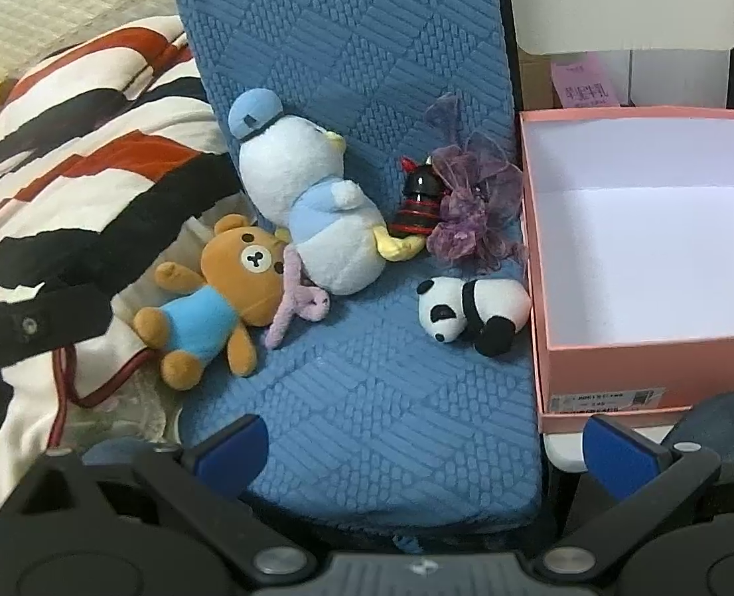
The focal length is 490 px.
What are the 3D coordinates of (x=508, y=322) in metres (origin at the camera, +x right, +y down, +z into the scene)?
(0.103, 0.017, 0.352)

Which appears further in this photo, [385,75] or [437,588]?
[385,75]

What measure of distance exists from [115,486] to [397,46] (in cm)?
43.8

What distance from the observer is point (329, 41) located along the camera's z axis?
0.424 metres

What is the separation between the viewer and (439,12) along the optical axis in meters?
0.387

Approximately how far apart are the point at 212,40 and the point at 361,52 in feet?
0.502

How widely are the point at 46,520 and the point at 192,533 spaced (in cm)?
2.5

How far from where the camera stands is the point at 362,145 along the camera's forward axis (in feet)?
1.637

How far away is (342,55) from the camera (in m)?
0.434

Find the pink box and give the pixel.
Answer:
[711, 322]

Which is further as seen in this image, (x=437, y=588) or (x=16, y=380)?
(x=16, y=380)

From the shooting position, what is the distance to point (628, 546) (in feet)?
0.182

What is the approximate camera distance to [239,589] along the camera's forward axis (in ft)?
0.176

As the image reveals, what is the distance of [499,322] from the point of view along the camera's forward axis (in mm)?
352

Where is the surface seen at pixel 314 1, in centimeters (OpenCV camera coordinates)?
(-5.6, -27.3, 39.8)

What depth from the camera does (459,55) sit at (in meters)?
0.413

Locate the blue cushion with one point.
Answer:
(366,395)

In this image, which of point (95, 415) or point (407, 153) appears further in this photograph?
point (407, 153)

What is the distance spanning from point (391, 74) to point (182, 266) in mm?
280
